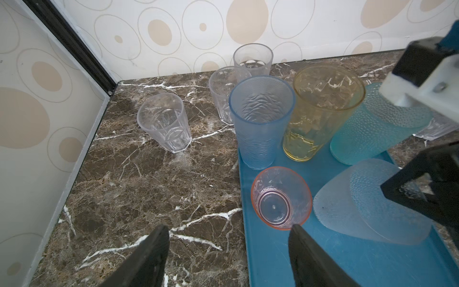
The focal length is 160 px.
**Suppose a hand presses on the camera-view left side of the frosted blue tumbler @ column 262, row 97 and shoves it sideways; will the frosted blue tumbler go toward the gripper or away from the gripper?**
away from the gripper

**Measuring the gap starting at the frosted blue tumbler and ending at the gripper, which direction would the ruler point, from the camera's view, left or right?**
left

